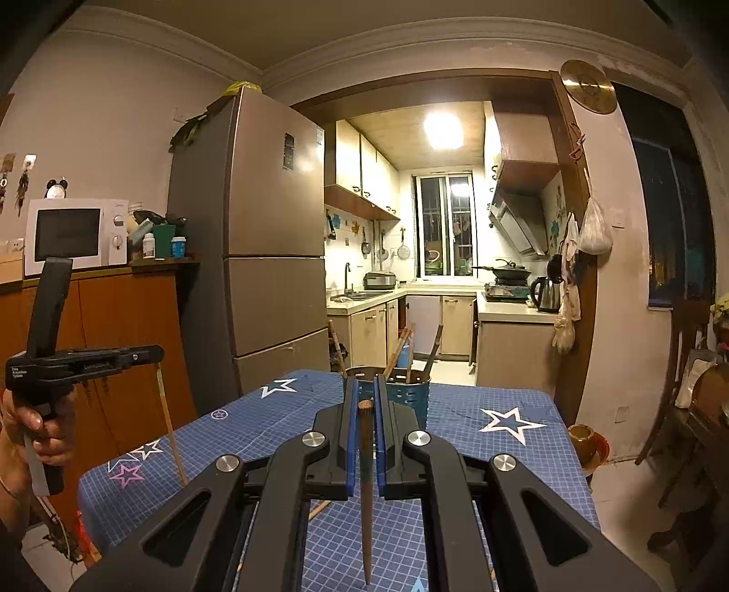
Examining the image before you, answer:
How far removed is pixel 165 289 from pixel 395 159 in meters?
2.918

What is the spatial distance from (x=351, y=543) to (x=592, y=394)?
1.376 meters

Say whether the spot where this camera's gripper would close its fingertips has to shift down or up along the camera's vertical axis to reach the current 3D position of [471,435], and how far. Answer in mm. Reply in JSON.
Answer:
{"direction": "down", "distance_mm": 207}

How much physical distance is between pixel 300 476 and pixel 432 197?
368.8 cm

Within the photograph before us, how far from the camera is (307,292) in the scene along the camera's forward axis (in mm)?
1229

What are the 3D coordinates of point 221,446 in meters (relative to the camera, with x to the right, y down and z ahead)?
(-0.276, 0.264, 0.448)

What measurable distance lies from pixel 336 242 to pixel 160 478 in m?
2.582

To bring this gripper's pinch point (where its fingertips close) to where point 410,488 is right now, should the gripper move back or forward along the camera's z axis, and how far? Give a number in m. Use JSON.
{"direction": "back", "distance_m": 0.066}

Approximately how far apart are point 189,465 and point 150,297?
27.31 inches

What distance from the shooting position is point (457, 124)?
6.492 ft

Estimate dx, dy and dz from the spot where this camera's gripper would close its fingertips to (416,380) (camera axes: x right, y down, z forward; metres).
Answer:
(0.091, 0.086, 0.344)

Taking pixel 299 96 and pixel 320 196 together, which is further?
pixel 299 96

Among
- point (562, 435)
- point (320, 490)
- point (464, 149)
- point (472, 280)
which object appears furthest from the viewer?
point (472, 280)

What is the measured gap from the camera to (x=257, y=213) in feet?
3.064

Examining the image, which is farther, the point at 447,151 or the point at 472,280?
the point at 472,280

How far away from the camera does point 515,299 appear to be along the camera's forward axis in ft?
6.121

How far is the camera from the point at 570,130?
866 mm

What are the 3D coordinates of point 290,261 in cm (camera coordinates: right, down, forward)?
(-30.0, -20.1, 111.3)

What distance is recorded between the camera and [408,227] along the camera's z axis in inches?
133.56

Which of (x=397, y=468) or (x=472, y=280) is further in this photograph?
(x=472, y=280)

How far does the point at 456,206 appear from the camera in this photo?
3.239m

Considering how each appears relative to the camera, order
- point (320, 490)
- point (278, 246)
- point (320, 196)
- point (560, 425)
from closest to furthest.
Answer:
point (320, 490)
point (560, 425)
point (278, 246)
point (320, 196)

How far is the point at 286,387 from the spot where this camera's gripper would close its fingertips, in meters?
0.696

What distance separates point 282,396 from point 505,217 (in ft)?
7.644

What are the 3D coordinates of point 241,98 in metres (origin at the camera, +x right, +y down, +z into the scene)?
(-0.463, -0.803, 0.763)

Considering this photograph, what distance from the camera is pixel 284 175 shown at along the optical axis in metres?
1.029

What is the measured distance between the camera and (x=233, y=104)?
785 millimetres
